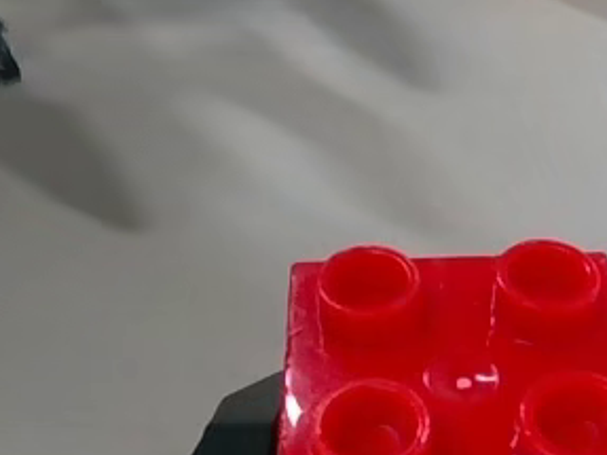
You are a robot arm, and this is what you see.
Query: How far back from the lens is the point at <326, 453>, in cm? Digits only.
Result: 6.3
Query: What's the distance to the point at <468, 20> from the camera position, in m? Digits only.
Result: 0.211
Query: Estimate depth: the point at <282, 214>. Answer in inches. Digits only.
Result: 6.5
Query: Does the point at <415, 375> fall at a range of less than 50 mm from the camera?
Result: no
